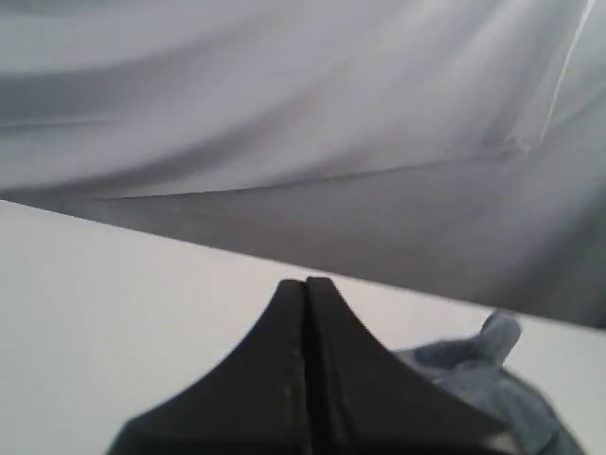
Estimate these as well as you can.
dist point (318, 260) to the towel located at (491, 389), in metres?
0.734 metres
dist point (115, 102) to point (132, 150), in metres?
0.110 metres
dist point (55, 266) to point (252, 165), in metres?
0.552 metres
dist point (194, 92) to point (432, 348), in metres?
0.736 metres
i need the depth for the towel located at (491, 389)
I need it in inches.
18.9 inches
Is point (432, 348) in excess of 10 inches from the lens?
Yes
